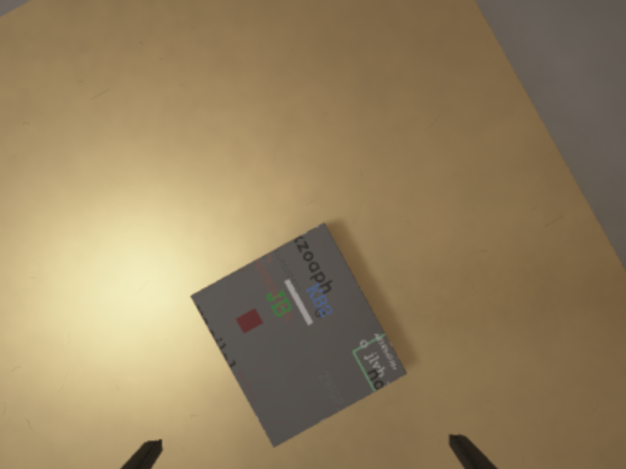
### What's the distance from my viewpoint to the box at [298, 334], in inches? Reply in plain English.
As far as I can tell, the box at [298, 334] is 12.8 inches from the camera.

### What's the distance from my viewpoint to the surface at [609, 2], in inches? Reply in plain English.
As far as I can tell, the surface at [609, 2] is 49.3 inches from the camera.

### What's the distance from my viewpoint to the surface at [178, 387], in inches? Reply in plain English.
As far as I can tell, the surface at [178, 387] is 13.9 inches from the camera.

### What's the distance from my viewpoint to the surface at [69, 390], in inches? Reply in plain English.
As far as I can tell, the surface at [69, 390] is 13.8 inches from the camera.

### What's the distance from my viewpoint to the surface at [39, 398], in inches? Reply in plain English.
As far as I can tell, the surface at [39, 398] is 13.7 inches from the camera.

